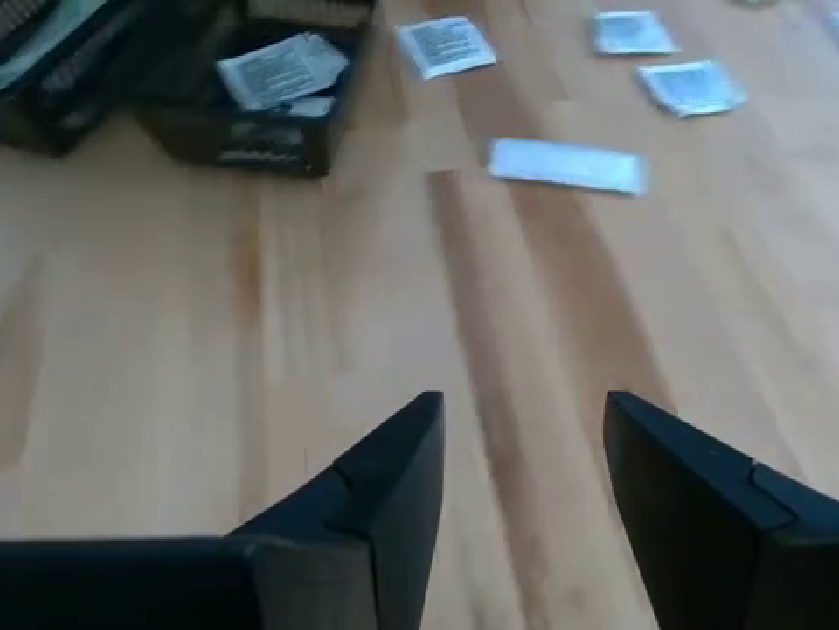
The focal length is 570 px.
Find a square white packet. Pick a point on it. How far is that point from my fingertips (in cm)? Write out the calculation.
Where the fingertips would meet: at (534, 411), depth ≈ 10.9 cm
Square white packet: at (446, 46), depth ≈ 37.3 cm
Ahead = object depth - fingertip depth = 37.3 - 10.9 = 26.4 cm
Right of the fingertips ≈ -3.2 cm
Down from the fingertips ≈ -19.6 cm
Total distance = sqrt(ahead^2 + right^2 + down^2) = sqrt(26.4^2 + (-3.2)^2 + (-19.6)^2) = 33.0 cm
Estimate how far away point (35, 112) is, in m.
0.276
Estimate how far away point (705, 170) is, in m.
0.331
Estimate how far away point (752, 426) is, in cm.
25.1
